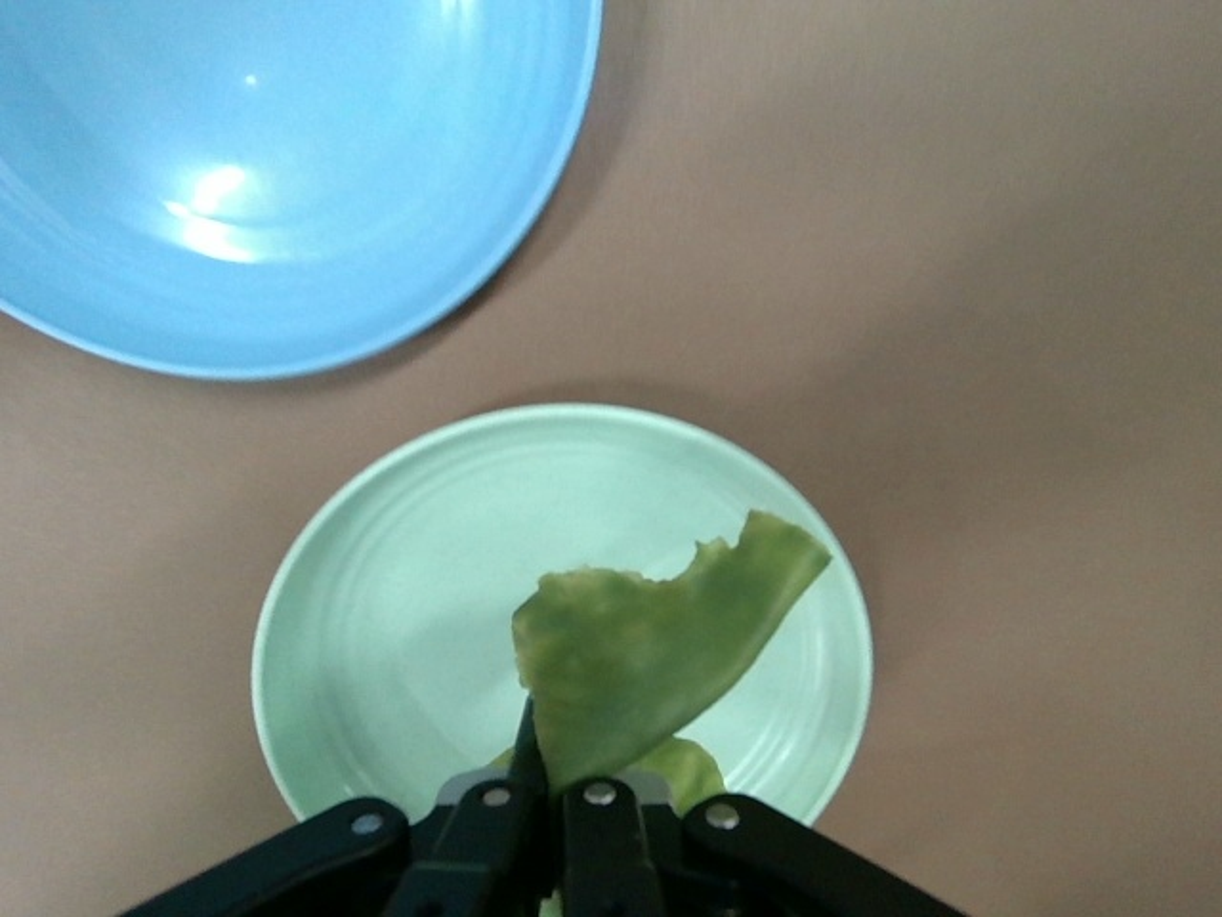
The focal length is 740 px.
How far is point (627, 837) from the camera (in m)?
0.103
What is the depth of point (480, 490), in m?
0.229
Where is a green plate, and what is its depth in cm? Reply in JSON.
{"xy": [384, 682], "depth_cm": 25.1}
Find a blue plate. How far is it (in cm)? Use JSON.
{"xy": [252, 190], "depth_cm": 20.6}
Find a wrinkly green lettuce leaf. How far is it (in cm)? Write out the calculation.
Position in the image: (625, 654)
Opposite edges: (529, 690), (787, 611)
Size in pixels = √((787 - 529)² + (690 - 611)²) = 270 px
True size ≈ 4.8 cm
Depth = focal length · true size / size in pixels = 740 · 4.8 / 270 = 13.2 cm
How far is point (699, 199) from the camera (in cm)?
22.2
